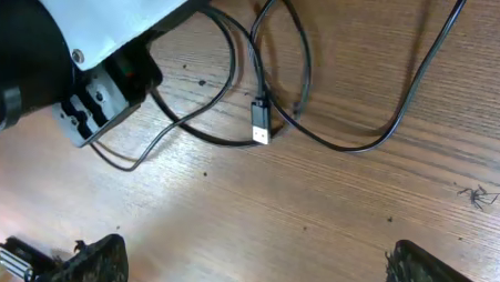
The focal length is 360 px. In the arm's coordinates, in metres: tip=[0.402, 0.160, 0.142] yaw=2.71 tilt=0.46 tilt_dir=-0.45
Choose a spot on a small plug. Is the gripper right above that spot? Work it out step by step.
Small plug: pixel (261, 132)
Spot straight below the gripper: (374, 91)
Gap right in the image: about -0.074 m
Gap up in the image: about -0.042 m
Image right, in the arm's axes = (cos(yaw), sin(yaw)) = (cos(2.71), sin(2.71)) = (-0.908, 0.418)
Image up, in the arm's axes = (-sin(yaw), cos(yaw)) = (-0.418, -0.908)
Move = gap right * image right + gap up * image up = -0.074 * (-0.908, 0.418) + (-0.042) * (-0.418, -0.908) = (0.085, 0.007) m
Goal = tip + move = (0.402, 0.160) + (0.085, 0.007) = (0.487, 0.167) m
Distance to move = sqrt(0.085^2 + 0.007^2) = 0.085 m
Lined up (within 0.02 m)? 0.085 >= 0.02, so no
